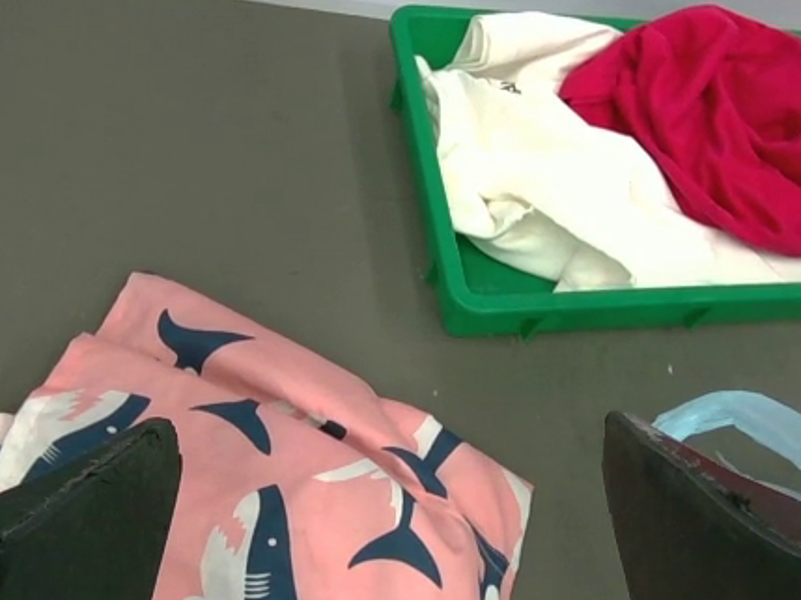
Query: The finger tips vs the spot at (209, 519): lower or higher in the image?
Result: Higher.
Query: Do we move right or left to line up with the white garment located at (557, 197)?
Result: Right.
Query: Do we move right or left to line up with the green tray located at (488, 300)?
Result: Right.
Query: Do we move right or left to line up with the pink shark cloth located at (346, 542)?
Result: Left.
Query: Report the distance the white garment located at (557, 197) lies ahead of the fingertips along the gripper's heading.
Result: Approximately 310 mm.
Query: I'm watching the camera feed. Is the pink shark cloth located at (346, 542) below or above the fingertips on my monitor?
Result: Below.
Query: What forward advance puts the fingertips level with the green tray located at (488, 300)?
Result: Approximately 204 mm.
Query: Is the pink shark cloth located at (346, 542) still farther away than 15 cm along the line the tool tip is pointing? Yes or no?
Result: No.
